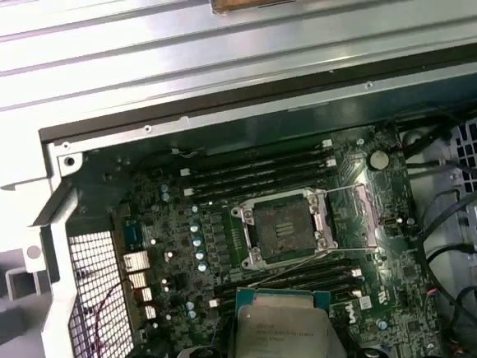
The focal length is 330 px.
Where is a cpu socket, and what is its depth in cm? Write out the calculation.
Pixel: (285, 228)
Edges: (245, 237), (326, 220)
Size in pixels = sqrt((326 - 245)^2 + (237 - 220)^2) = 83 px
True size ≈ 8.6 cm
Distance = focal length * true size / size in pixels = 330 * 8.6 / 83 = 34.2 cm
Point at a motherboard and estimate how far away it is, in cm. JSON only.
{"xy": [311, 213], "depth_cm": 34.5}
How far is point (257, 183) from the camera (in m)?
0.345
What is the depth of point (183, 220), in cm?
34.4
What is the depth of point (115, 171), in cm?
27.6
